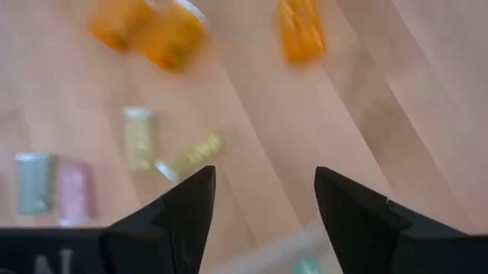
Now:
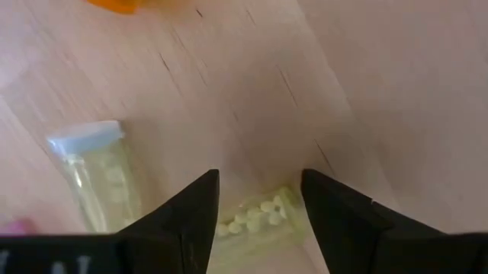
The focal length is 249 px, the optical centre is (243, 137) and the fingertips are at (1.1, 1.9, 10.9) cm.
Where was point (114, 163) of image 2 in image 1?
[145, 130]
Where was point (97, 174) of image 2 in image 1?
[136, 132]
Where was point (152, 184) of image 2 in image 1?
[159, 146]
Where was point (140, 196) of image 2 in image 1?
[151, 151]
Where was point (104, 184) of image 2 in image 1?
[137, 138]
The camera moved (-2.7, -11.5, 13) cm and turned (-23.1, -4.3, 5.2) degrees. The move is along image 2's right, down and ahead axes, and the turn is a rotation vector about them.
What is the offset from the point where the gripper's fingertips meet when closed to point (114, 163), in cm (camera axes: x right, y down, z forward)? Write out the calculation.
Same point in image 1: (145, 130)
Lens distortion: small
Corrected for the turn = (145, 130) rotated by (23.1, 4.3, -5.2) degrees = (153, 33)
Parallax in y = 33 - 163 = -130 px
Pixels from centre = 33 - 137 = -104 px
Depth = (focal length × move down - pixels from centre × move ahead) / parallax = (249 × (-11.5) - (-104) × 13) / (-130) = (-2863.5 - (-1352)) / (-130) = -1511.5 / (-130) = 11.6 cm
Right of the camera = (x - centre x) × depth / focal length = (114 - 243) × 11.6 / 249 = -6.0 cm
Down from the camera = (y - centre y) × depth / focal length = (163 - 137) × 11.6 / 249 = 1.2 cm
Offset = (right, down, depth) - fingertips = (-6.0, 1.2, 11.6) - (1.1, 1.9, 10.9) = (-7.1, -0.7, 0.7) cm
Between the fingers? no
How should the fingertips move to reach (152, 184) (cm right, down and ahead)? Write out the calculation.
Same point in image 1: (159, 146)
Lens distortion: small
Corrected for the turn = (159, 146) rotated by (23.1, 4.3, -5.2) degrees = (171, 50)
Parallax in y = 50 - 184 = -134 px
Pixels from centre = 50 - 137 = -87 px
Depth = (focal length × move down - pixels from centre × move ahead) / parallax = (249 × (-11.5) - (-87) × 13) / (-134) = (-2863.5 - (-1131)) / (-134) = -1732.5 / (-134) = 12.9 cm
Right of the camera = (x - centre x) × depth / focal length = (152 - 243) × 12.9 / 249 = -4.7 cm
Down from the camera = (y - centre y) × depth / focal length = (184 - 137) × 12.9 / 249 = 2.4 cm
Offset = (right, down, depth) - fingertips = (-4.7, 2.4, 12.9) - (1.1, 1.9, 10.9) = (-5.8, 0.5, 2.0) cm
Between the fingers? no
